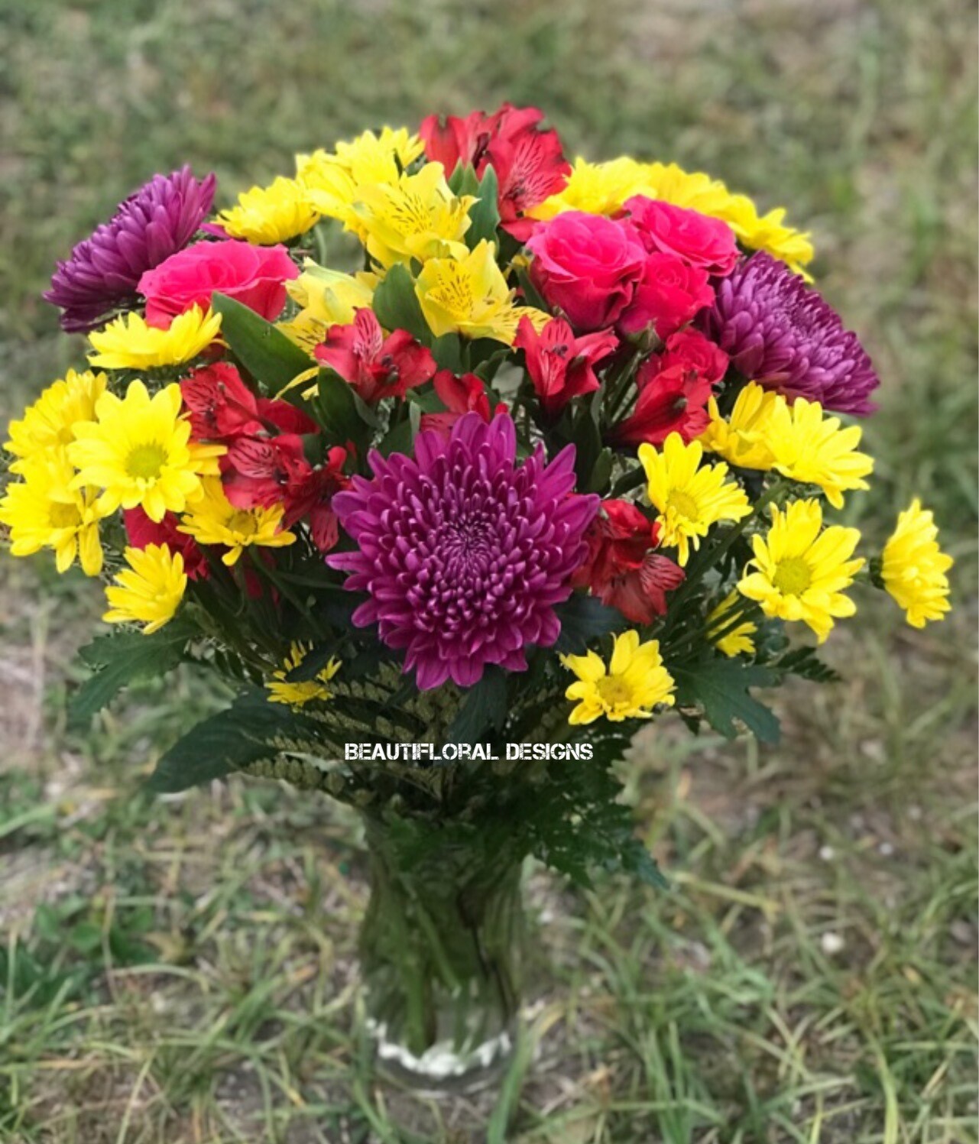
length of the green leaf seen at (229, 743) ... 10 cm
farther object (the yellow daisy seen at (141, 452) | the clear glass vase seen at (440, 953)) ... the clear glass vase
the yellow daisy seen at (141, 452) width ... 7 cm
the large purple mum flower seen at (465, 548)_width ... 13 cm
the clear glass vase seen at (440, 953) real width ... 11 cm
